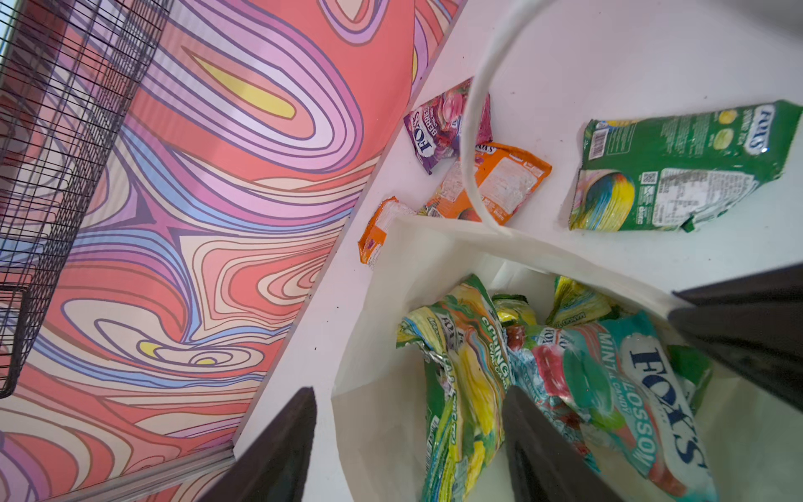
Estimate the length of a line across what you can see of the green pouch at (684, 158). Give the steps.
Physical size ≈ 11.2 cm
Edge pixels: (680, 116), (692, 230)
Apparent size = √((692 − 680)² + (230 − 116)²) = 115 px
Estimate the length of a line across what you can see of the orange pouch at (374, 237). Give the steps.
Physical size ≈ 11.1 cm
Edge pixels: (360, 256), (402, 203)
Apparent size = √((402 − 360)² + (256 − 203)²) = 68 px
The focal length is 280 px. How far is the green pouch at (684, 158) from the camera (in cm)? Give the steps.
Distance from the camera = focal length × physical size ÷ apparent size = 280 × 11.2 ÷ 115 = 27.3 cm
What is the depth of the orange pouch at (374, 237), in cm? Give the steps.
Distance from the camera = focal length × physical size ÷ apparent size = 280 × 11.1 ÷ 68 = 45.7 cm
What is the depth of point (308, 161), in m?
0.511
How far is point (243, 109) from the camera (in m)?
0.415
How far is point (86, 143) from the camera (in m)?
0.331
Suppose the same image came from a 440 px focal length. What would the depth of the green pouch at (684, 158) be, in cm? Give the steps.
Distance from the camera = focal length × physical size ÷ apparent size = 440 × 11.2 ÷ 115 = 42.9 cm
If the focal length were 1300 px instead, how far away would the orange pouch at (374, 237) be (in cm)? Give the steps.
Distance from the camera = focal length × physical size ÷ apparent size = 1300 × 11.1 ÷ 68 = 212.2 cm
